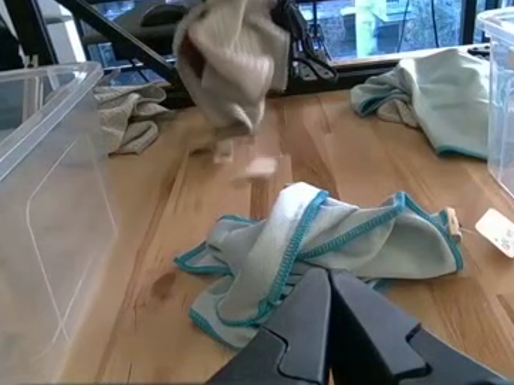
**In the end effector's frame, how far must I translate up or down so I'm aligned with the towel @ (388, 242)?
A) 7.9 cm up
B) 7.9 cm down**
B) 7.9 cm down

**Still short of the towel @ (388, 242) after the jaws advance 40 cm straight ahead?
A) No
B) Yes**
A) No

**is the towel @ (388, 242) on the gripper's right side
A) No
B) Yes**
B) Yes

